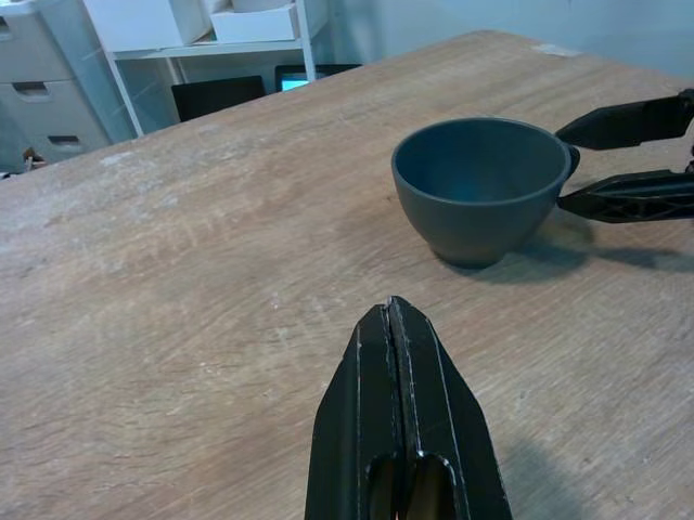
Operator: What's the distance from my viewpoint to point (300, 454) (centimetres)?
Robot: 19.6 cm
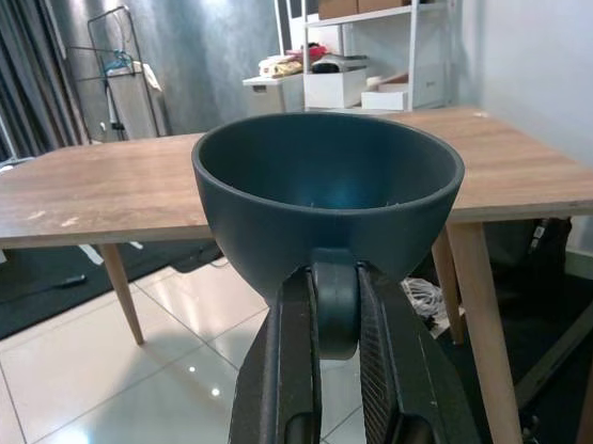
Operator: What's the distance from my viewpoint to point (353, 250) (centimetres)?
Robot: 11.6 cm
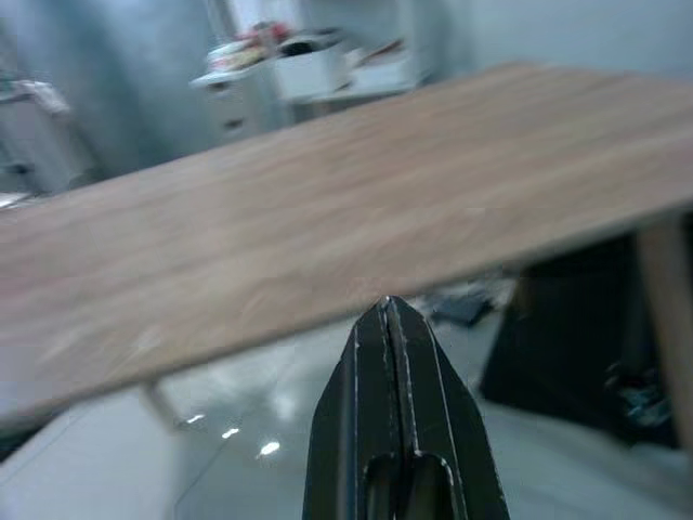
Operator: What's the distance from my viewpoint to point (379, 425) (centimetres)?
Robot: 7.1 cm
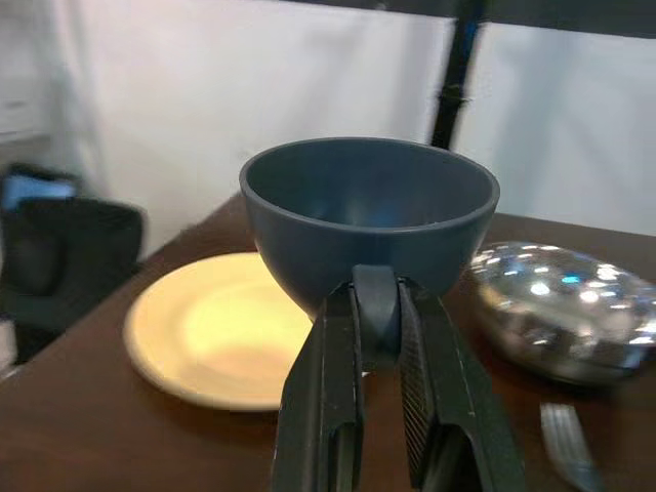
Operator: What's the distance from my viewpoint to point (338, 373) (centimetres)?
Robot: 7.0 cm
